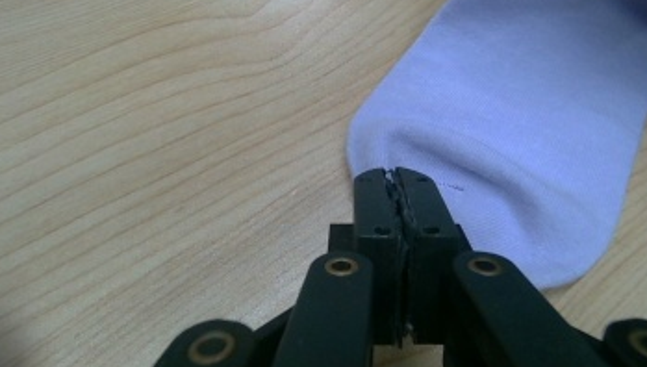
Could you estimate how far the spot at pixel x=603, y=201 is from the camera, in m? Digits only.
0.101
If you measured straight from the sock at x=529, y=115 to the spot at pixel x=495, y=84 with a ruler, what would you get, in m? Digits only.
0.015
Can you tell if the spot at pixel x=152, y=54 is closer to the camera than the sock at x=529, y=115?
no
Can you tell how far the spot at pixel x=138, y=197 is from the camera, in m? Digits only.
0.118
